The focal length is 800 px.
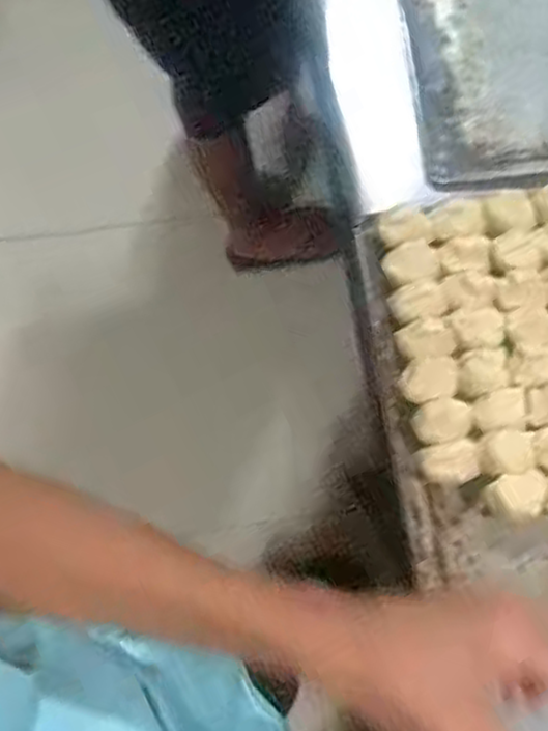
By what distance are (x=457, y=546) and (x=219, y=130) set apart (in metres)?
1.057

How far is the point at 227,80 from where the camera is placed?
133.2cm

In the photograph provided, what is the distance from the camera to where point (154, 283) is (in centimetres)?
169.6

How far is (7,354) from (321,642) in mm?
1551

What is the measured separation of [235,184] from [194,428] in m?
0.558

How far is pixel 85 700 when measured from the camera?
1.366ft

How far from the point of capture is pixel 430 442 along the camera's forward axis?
0.545 metres

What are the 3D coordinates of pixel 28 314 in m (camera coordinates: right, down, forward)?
(-0.507, -0.108, 1.767)

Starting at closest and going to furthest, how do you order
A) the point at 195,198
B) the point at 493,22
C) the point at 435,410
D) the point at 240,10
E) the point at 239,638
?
the point at 239,638 → the point at 435,410 → the point at 493,22 → the point at 240,10 → the point at 195,198

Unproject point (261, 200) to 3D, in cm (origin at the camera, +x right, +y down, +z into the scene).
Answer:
(-1.8, -31.2, 152.4)

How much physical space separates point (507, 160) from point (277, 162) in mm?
865

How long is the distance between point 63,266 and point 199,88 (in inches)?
20.62

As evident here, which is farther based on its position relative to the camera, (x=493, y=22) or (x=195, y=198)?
(x=195, y=198)

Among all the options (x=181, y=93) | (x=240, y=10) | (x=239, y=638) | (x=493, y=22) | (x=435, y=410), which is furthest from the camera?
(x=181, y=93)

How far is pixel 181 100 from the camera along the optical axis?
1390 mm

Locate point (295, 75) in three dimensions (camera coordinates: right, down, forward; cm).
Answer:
(3.9, -47.3, 130.4)

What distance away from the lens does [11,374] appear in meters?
1.835

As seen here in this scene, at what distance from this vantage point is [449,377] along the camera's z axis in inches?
22.28

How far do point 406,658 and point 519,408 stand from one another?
0.233 meters

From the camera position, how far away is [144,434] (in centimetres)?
182.3

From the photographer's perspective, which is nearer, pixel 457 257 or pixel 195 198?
pixel 457 257

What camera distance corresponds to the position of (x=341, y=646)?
396 mm

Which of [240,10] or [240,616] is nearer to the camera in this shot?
[240,616]
